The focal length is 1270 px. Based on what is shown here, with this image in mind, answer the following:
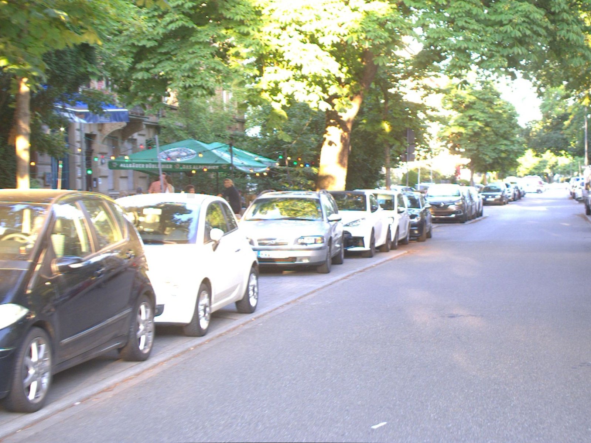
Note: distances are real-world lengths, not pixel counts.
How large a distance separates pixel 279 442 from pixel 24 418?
2.04 m

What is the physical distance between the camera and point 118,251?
1071 centimetres

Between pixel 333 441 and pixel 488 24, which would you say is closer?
pixel 333 441

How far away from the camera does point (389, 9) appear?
29.8 m

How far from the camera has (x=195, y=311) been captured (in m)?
13.0

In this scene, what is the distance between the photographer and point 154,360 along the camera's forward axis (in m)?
11.4

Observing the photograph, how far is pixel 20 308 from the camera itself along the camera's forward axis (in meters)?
8.89

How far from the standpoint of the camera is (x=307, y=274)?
2109 centimetres

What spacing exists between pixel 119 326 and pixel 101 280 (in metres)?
1.40

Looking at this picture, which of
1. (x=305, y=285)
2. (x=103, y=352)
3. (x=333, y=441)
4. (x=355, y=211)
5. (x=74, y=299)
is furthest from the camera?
(x=355, y=211)

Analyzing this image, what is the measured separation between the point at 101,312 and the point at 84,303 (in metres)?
0.33

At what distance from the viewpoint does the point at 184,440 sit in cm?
789

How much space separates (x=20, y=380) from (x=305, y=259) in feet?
43.0

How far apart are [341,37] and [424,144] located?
67.8 feet

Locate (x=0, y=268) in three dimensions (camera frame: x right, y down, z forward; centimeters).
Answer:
(-215, 34, 922)

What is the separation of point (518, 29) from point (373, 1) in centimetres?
570

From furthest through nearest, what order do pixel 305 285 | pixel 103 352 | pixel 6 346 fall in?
pixel 305 285 → pixel 103 352 → pixel 6 346

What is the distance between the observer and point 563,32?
33189 millimetres

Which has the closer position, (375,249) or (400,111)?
(375,249)

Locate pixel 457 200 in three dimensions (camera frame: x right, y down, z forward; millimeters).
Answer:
(6433, -818, 50417)

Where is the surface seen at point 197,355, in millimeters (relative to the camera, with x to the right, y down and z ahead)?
(-906, 1235, 11710)

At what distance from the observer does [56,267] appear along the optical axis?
9568mm

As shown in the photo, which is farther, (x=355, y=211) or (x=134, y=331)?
(x=355, y=211)
